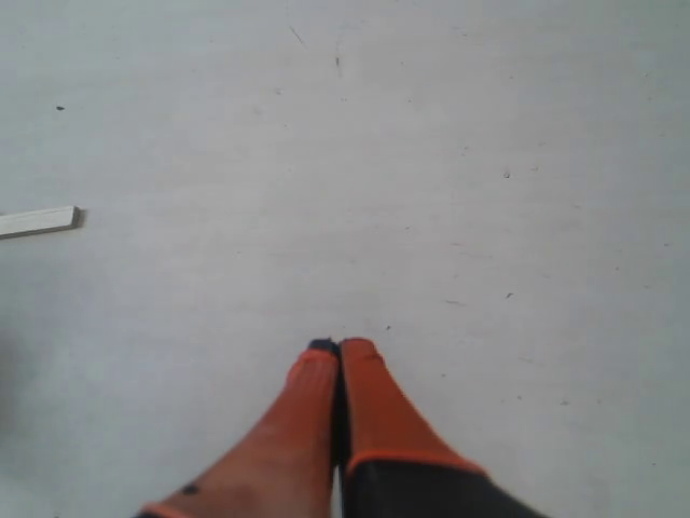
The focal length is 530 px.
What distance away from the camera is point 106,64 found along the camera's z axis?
0.51m

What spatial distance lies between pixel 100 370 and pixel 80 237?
0.11 m

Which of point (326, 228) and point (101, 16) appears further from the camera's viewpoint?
point (101, 16)

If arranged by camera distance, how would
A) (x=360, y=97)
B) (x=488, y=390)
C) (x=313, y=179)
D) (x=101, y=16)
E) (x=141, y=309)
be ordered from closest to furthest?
1. (x=488, y=390)
2. (x=141, y=309)
3. (x=313, y=179)
4. (x=360, y=97)
5. (x=101, y=16)

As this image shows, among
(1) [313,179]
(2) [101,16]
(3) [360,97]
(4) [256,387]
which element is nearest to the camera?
(4) [256,387]

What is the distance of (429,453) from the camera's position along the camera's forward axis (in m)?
0.07

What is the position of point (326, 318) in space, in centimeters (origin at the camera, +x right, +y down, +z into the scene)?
(-1.1, 5.3, 34.3)

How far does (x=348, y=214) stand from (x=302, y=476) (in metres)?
0.32

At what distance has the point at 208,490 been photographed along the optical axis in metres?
0.06

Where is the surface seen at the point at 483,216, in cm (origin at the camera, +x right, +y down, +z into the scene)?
(9.4, -1.4, 35.8)

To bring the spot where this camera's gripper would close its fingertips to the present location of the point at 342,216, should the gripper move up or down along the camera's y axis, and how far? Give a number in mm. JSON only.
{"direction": "up", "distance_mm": 46}

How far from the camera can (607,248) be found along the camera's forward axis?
33.1 centimetres

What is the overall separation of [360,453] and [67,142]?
47.7 centimetres

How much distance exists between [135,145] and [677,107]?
416mm

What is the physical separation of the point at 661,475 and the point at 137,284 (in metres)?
0.34

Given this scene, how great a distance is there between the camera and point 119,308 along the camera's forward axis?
1.238 feet

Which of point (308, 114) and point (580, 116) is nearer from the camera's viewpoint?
point (580, 116)

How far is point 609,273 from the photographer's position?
324mm

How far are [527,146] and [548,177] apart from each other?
0.097ft

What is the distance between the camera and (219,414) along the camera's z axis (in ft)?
1.07

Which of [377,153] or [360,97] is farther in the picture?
[360,97]

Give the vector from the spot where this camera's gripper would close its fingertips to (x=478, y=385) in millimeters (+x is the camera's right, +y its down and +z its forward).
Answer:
(78, 53, 186)

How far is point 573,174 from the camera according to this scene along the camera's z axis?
0.36 m

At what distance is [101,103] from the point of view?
1.600ft

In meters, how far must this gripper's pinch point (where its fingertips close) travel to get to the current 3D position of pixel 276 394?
0.22

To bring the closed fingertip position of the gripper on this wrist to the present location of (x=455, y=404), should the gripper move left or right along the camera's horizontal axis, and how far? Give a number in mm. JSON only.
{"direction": "right", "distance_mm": 64}

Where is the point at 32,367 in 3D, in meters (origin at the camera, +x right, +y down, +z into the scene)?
(-0.212, 0.089, 0.367)
